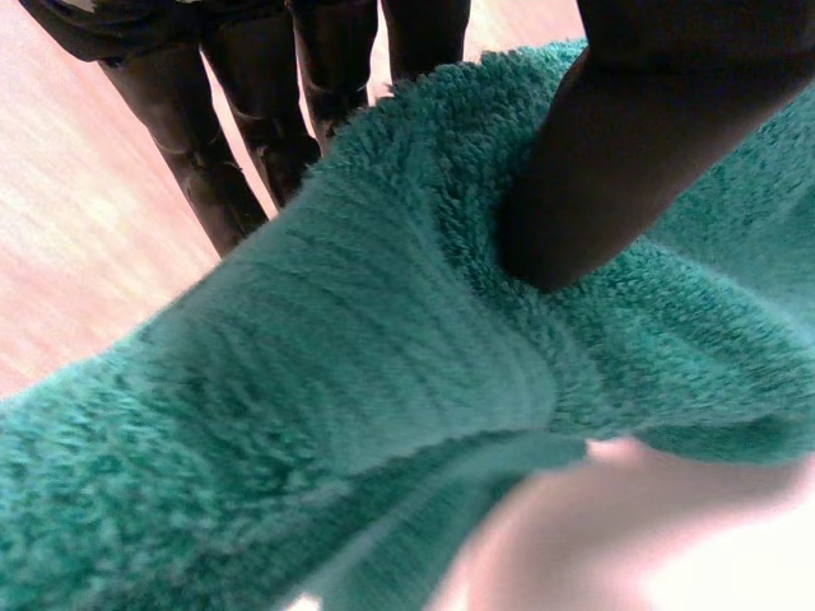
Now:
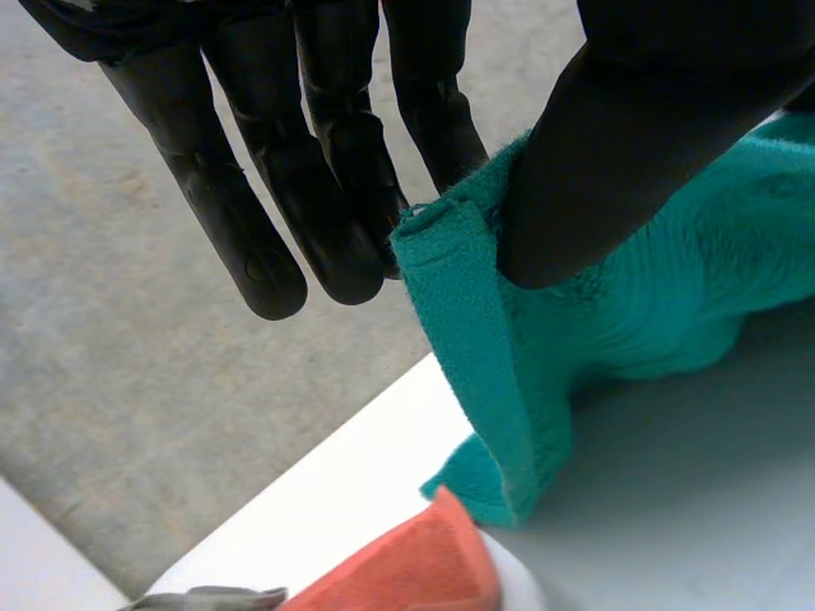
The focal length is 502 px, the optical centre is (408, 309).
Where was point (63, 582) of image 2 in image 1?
out of view
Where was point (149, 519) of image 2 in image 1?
out of view
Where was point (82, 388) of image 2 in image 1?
out of view
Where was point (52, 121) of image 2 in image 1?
out of view
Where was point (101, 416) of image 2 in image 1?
out of view
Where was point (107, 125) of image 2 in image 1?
out of view
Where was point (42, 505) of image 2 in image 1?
out of view
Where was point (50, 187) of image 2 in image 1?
out of view
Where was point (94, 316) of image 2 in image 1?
out of view
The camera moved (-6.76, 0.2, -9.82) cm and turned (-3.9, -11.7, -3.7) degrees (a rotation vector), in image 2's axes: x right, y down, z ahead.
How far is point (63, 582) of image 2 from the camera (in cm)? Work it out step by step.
Match in image 1: out of view, so can't triangulate
Estimated depth ~ 58.1 cm
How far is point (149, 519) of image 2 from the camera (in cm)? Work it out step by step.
Match in image 1: out of view, so can't triangulate
Estimated depth ~ 63.0 cm
